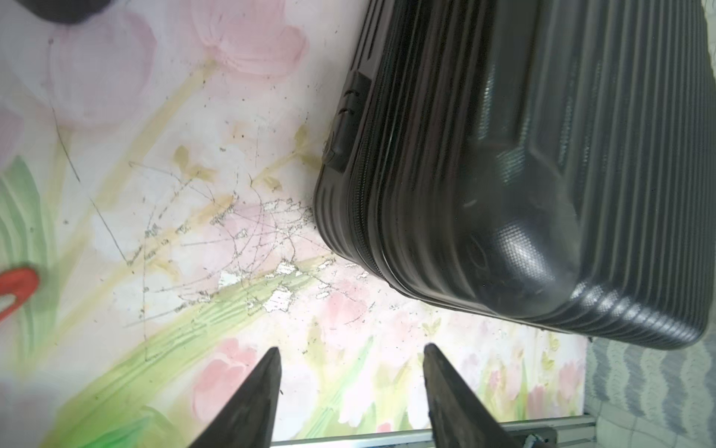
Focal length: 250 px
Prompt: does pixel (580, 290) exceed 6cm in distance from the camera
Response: Yep.

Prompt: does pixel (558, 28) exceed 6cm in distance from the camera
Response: Yep.

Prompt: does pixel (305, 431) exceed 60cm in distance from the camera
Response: Nope.

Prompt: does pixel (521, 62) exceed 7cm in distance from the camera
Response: Yep.

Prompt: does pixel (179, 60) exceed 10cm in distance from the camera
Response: Yep.

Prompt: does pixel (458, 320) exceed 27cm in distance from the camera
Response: Yep.

